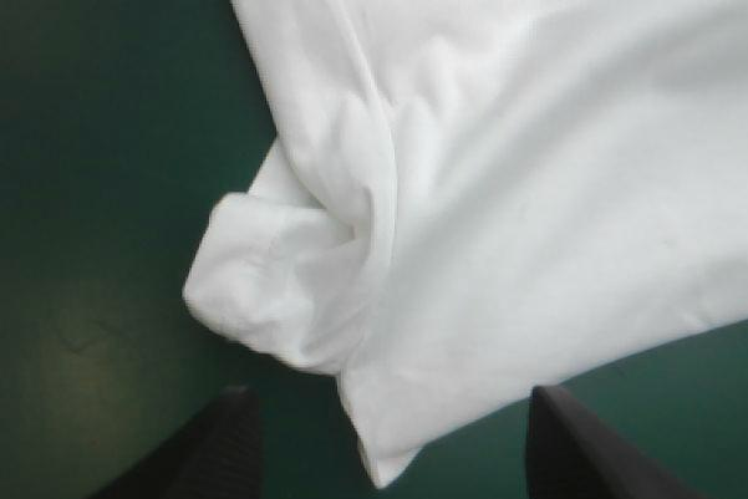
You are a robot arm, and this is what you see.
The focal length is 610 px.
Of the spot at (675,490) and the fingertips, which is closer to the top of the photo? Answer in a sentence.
The fingertips are closer to the top edge than the spot at (675,490).
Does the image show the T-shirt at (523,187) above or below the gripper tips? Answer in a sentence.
In the image, the T-shirt at (523,187) is above the gripper tips.
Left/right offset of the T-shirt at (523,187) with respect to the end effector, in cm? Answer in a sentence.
The lateral move that lines the hand up with the T-shirt at (523,187) is 5.3 cm right.
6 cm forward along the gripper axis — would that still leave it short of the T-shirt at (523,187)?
yes
